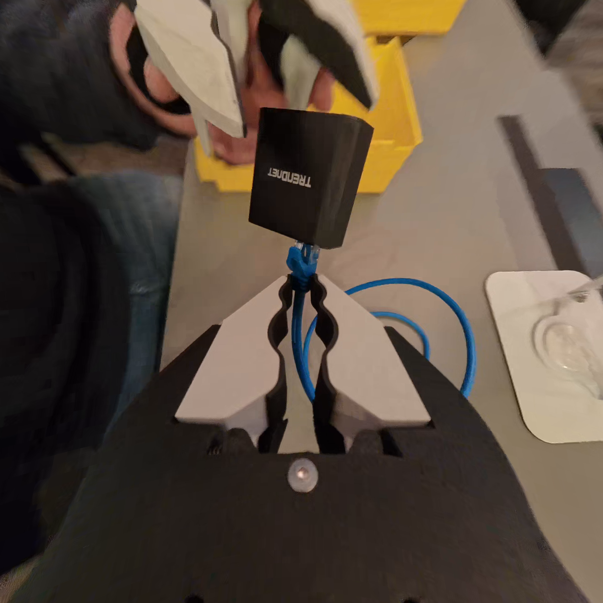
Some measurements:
Prompt: Depth reading at the switch at <310, 176>?
A) 68 mm
B) 113 mm
Response: B)

Prompt: Depth reading at the table at <424, 228>?
A) 401 mm
B) 203 mm
Response: A)

Prompt: Depth reading at the point at <238, 382>?
A) 73 mm
B) 143 mm
Response: A)

